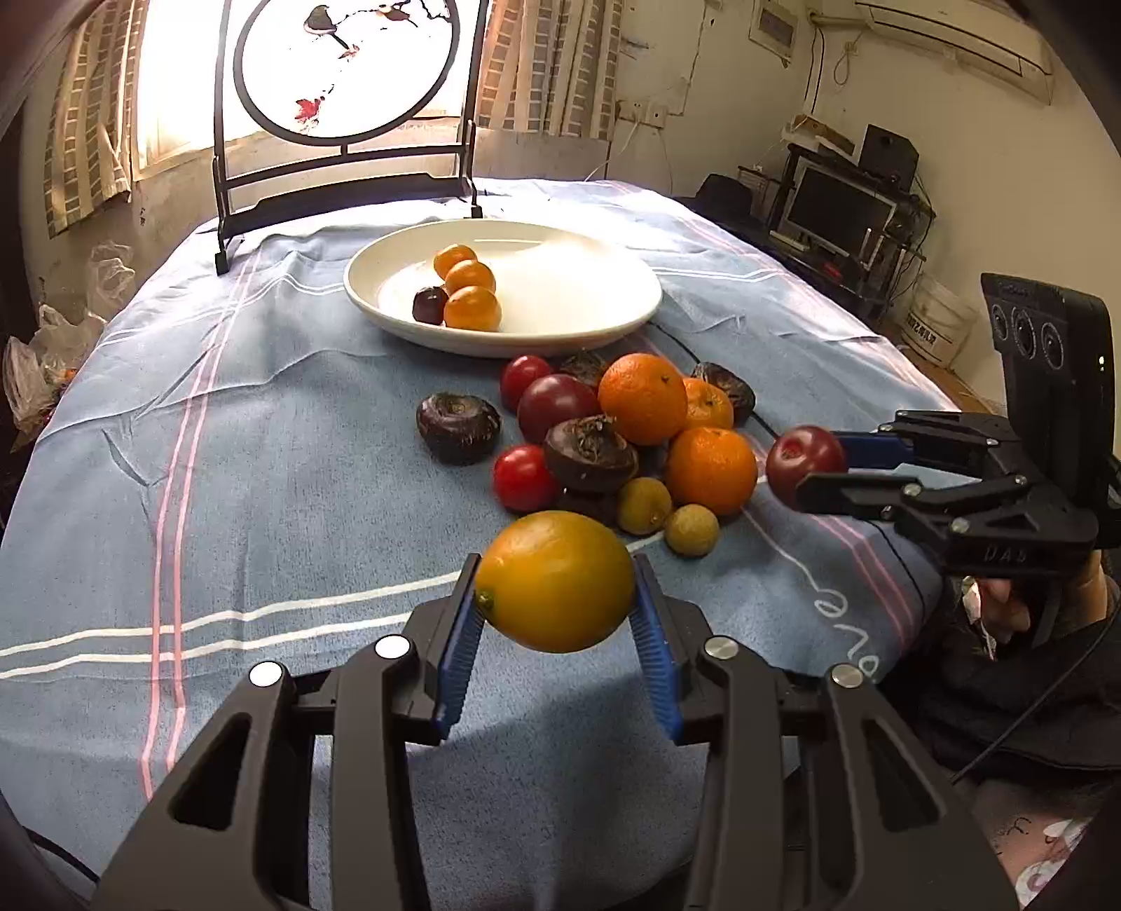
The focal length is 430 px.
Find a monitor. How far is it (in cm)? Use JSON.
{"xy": [834, 204], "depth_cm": 114.2}
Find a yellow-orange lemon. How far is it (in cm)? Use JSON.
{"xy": [555, 580], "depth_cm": 9.3}
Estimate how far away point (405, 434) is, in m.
0.214
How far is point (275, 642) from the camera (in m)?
0.128
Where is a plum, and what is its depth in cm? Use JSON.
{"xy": [804, 457], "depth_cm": 15.8}
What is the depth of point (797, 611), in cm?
15.2
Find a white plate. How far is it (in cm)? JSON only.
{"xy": [582, 295], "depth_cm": 35.2}
